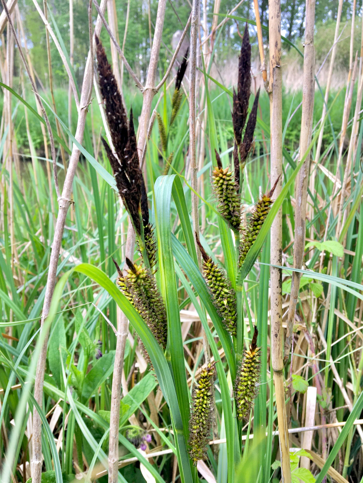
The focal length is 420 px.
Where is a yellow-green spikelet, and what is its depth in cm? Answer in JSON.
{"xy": [201, 415], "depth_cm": 19.5}
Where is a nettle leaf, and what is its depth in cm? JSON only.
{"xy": [328, 247], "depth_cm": 33.8}
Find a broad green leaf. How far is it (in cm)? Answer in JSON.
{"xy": [98, 375], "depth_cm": 32.4}
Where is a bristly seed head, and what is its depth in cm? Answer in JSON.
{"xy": [145, 299], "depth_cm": 17.3}
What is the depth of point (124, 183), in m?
0.159
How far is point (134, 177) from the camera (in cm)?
15.8
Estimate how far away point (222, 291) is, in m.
0.185
